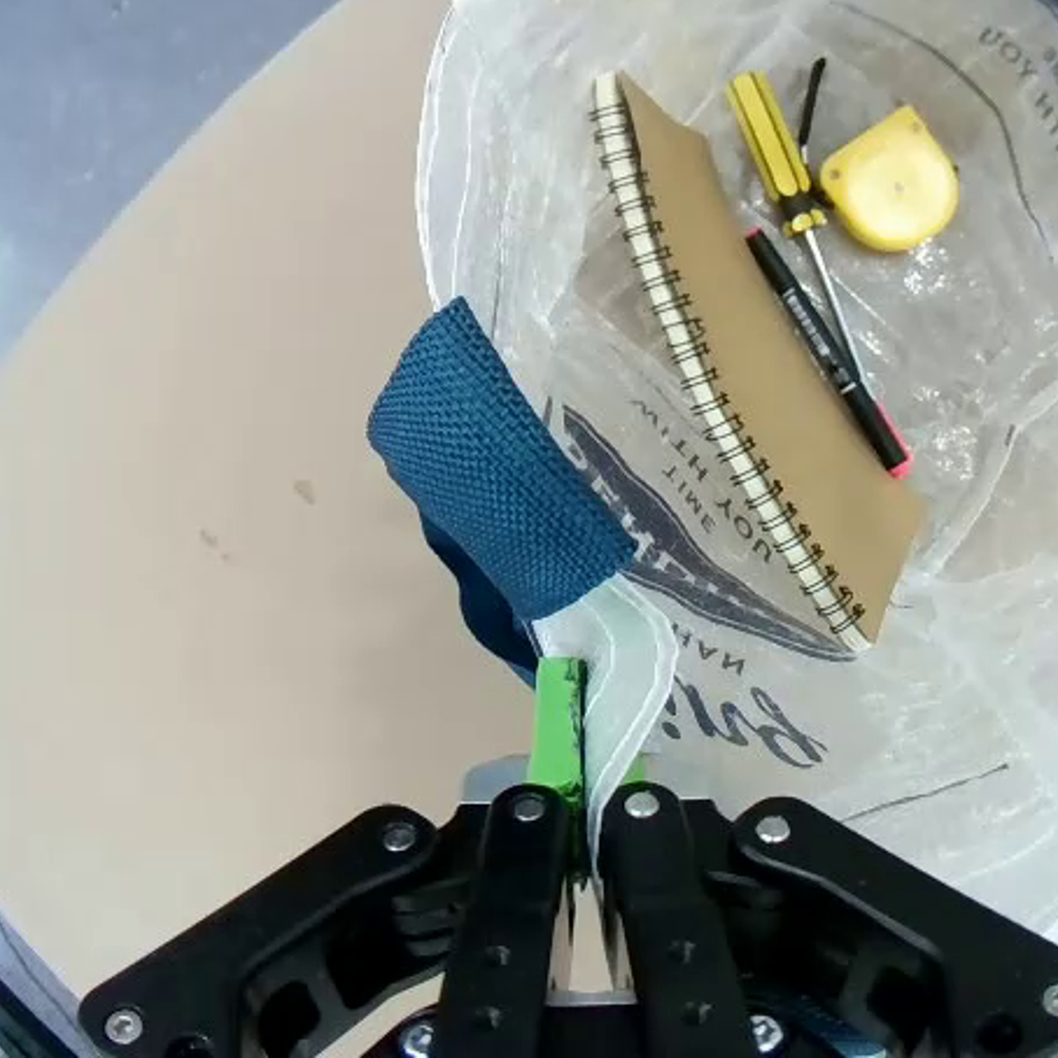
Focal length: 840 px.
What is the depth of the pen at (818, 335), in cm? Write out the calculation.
Actual size ≈ 12.7 cm
Opposite edges: (752, 230), (906, 473)
Apparent size = √((906 - 752)² + (473 - 230)²) = 288 px
Depth = focal length × actual size / apparent size = 840 × 12.7 / 288 = 37.0 cm
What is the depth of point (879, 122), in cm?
33.1
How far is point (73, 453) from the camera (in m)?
0.386
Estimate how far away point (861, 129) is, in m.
0.340
